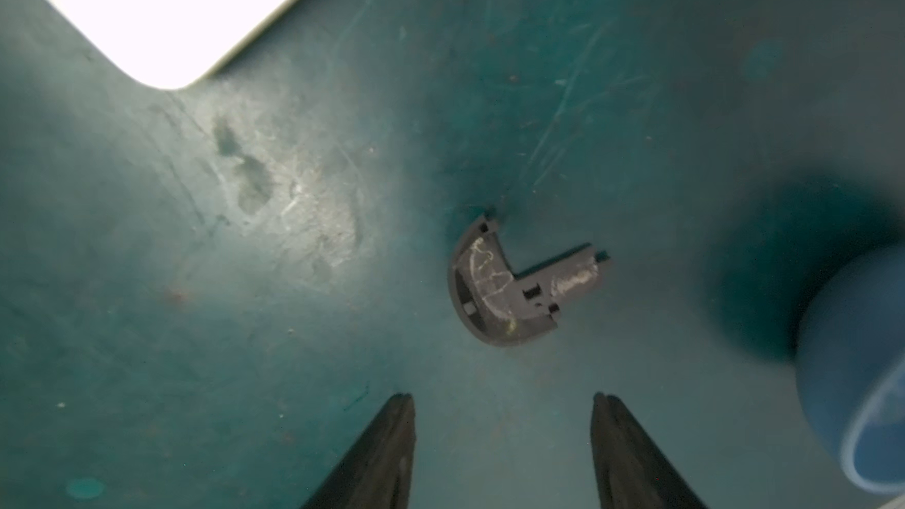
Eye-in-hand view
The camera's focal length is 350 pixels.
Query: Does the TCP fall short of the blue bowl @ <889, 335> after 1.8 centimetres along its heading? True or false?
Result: true
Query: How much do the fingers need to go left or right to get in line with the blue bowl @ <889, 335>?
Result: right by 6 inches
